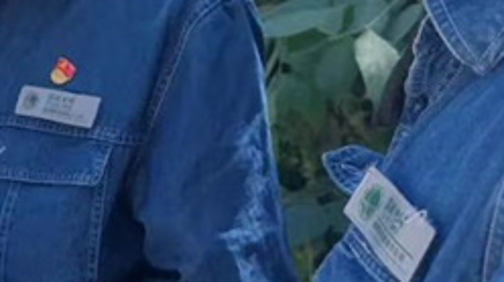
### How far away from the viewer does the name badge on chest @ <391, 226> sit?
4.1 feet

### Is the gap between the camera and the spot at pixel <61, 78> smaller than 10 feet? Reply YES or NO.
YES

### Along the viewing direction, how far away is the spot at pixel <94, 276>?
5.6 feet

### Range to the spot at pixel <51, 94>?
5.8 feet

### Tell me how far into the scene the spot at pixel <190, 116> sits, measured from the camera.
5.6 feet

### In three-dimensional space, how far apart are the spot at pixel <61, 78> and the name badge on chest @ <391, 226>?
1.8 feet

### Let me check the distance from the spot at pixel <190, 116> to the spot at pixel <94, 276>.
0.5 feet

